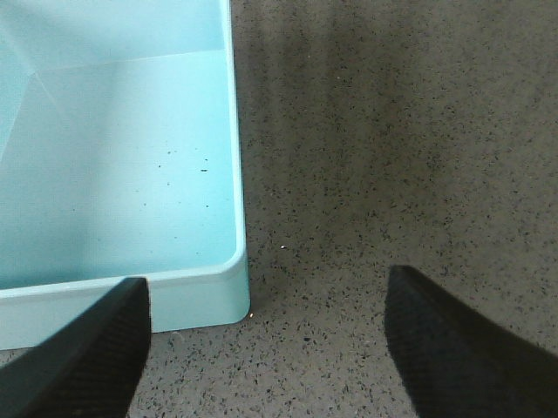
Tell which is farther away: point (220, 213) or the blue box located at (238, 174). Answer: That would be point (220, 213).
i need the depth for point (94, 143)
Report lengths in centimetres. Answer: I'd estimate 39.0 cm.
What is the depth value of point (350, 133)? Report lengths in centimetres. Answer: About 38.3 cm from the camera.
